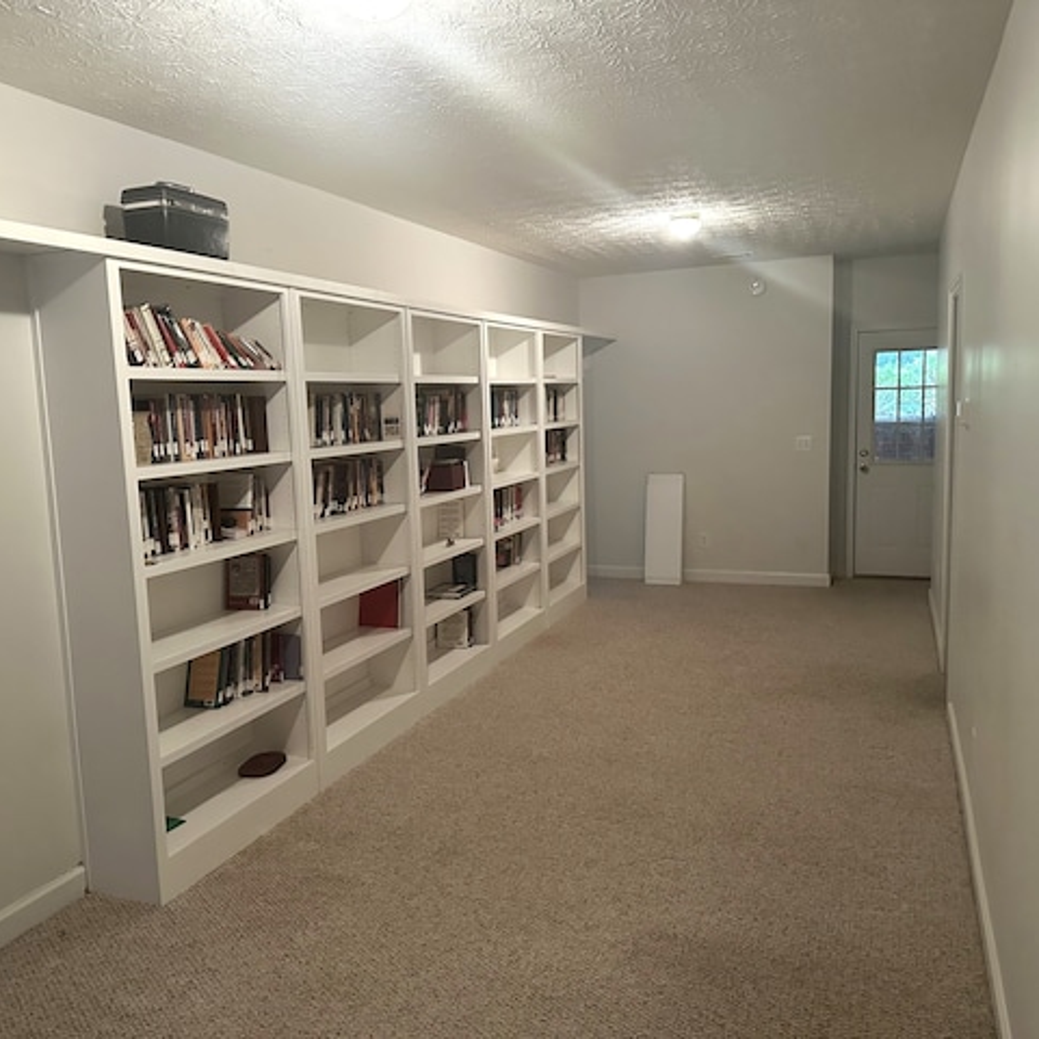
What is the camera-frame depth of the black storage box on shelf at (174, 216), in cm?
289.3
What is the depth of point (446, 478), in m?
4.84
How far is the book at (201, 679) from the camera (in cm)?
332.2
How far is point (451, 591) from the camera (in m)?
5.08
